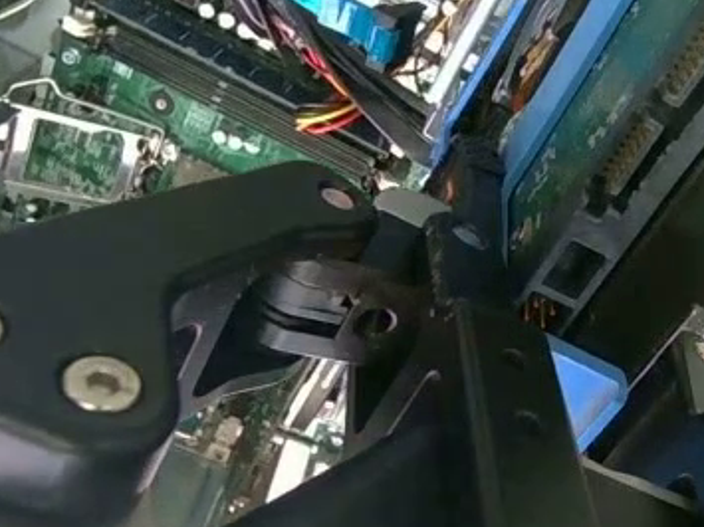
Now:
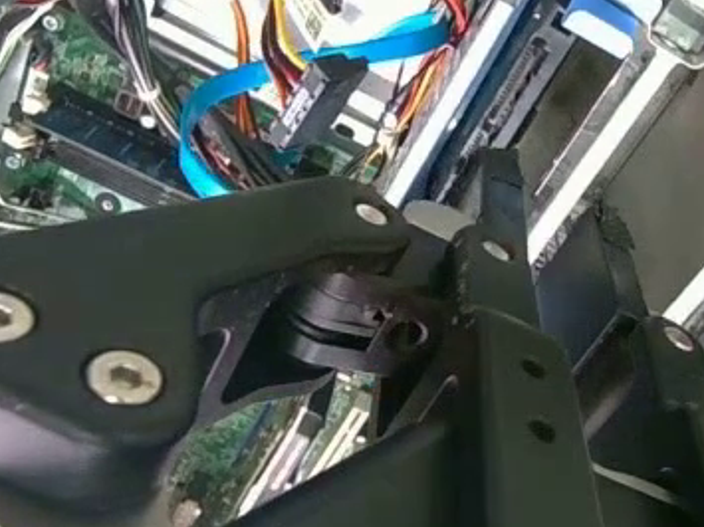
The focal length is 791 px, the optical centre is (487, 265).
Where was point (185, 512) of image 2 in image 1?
[228, 428]
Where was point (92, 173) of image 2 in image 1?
[148, 66]
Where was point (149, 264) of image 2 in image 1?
on the gripper
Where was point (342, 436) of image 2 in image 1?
hidden
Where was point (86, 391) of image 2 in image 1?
on the gripper
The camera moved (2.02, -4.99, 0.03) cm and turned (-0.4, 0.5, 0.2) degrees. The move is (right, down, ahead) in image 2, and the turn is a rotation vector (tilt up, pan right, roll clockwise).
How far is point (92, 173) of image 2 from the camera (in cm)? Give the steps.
Match in image 1: (148, 66)
Lens distortion: small
With the camera's turn undone = (148, 66) rotated by (0.4, -0.5, -0.2) degrees = (138, 61)
Parallax in y = 61 − 173 = -112 px
Pixels from centre = 61 − 265 = -204 px
Depth = (focal length × move down − pixels from centre × move ahead) / parallax = (791 × (-4.99) − (-204) × 0.03) / (-112) = (-3947.09 − (-6.12)) / (-112) = -3940.97 / (-112) = 35.2 cm
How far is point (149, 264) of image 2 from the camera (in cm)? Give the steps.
Match in image 1: it moves with the camera, so can't triangulate
Depth by eye ≈ 8.0 cm
